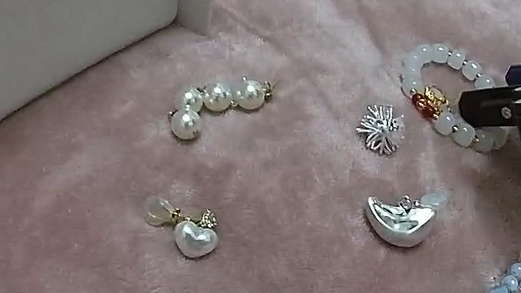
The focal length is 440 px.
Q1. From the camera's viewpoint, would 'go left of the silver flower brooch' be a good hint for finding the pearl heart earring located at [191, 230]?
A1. yes

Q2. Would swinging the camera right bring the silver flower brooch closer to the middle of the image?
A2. yes

